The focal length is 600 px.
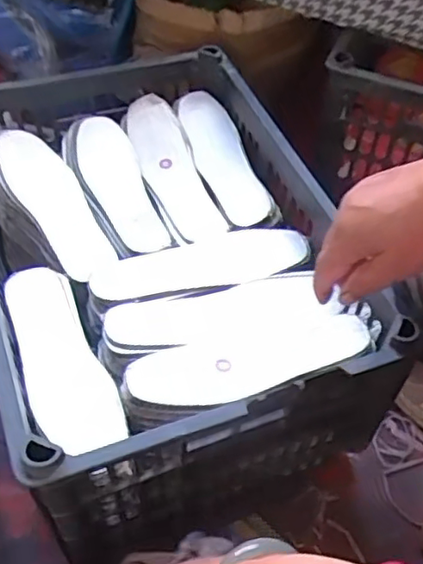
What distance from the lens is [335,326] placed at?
558mm

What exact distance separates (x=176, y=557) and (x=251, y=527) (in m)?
0.195

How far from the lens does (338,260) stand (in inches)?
15.93

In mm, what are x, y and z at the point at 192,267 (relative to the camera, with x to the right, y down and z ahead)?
(-19, -14, 635)

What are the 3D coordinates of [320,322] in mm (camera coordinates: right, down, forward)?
(104, 39, 566)

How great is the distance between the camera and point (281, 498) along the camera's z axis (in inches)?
27.10

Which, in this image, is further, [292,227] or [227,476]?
[292,227]

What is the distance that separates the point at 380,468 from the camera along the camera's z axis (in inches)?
28.01

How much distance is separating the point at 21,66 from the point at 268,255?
56.9 cm

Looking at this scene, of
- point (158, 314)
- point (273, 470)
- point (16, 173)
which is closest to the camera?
point (158, 314)

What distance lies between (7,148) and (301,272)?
0.381m

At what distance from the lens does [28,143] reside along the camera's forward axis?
73.9 cm

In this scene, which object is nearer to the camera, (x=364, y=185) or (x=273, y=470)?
(x=364, y=185)

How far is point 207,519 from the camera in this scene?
677 millimetres

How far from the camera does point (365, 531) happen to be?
670 millimetres

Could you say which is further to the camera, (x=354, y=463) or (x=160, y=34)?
(x=160, y=34)

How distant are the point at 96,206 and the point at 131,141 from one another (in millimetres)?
113

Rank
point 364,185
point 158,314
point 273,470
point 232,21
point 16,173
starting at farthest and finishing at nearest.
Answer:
point 232,21, point 16,173, point 273,470, point 158,314, point 364,185

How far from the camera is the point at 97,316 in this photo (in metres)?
0.597

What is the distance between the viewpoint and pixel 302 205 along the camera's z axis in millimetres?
662

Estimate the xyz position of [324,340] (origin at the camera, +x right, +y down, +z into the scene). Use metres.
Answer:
(0.105, 0.054, 0.550)

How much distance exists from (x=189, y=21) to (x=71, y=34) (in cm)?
19.5

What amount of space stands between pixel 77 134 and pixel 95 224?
0.479 feet
